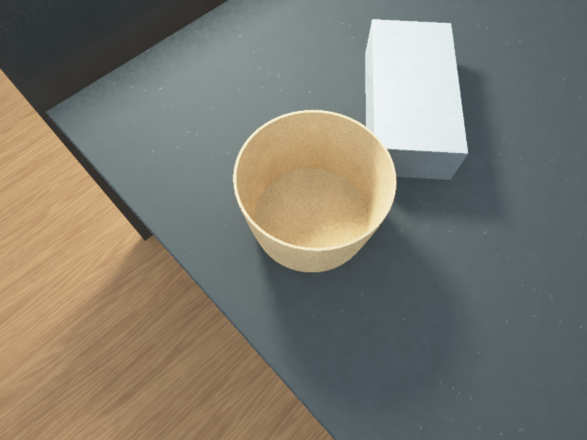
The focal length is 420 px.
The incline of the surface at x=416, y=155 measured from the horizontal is 89 degrees.
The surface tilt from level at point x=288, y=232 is 0 degrees.
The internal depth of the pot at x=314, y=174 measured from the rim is 4.6 in.
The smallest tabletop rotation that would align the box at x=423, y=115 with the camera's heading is 3 degrees.
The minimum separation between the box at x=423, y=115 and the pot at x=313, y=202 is 0.8 in.
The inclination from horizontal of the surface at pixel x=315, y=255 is 86 degrees.
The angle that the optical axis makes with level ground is 65 degrees.
